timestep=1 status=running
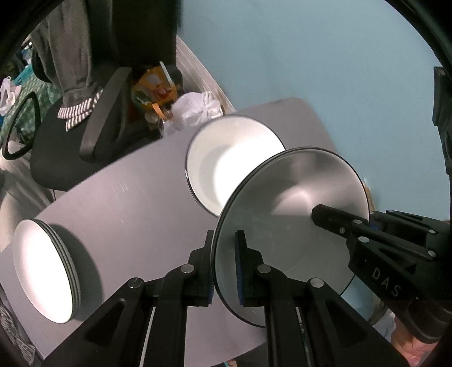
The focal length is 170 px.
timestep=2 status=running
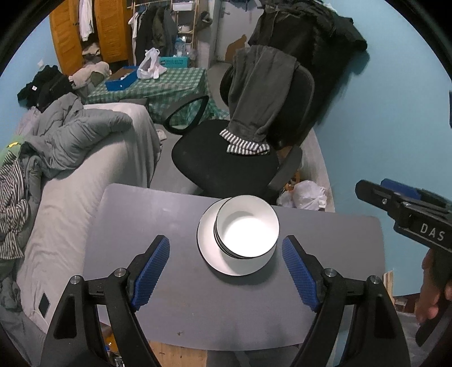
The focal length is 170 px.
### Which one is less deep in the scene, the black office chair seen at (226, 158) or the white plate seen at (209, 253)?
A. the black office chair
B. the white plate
B

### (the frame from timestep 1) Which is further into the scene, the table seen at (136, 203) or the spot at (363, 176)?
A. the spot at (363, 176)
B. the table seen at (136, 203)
A

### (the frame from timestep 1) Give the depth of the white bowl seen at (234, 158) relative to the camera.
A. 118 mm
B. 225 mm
B

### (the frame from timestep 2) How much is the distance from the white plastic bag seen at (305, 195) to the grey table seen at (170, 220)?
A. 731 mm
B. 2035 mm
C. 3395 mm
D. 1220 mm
A

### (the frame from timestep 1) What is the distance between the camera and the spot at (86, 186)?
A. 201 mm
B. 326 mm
A

